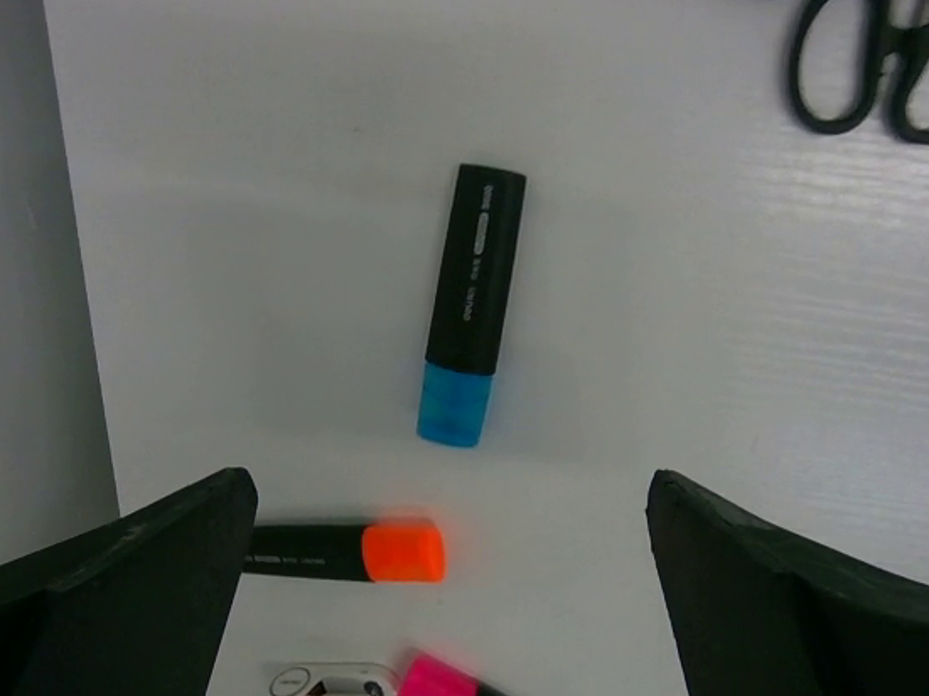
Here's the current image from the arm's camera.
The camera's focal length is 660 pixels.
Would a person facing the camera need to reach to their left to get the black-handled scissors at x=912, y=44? yes
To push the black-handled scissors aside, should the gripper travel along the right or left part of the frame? right
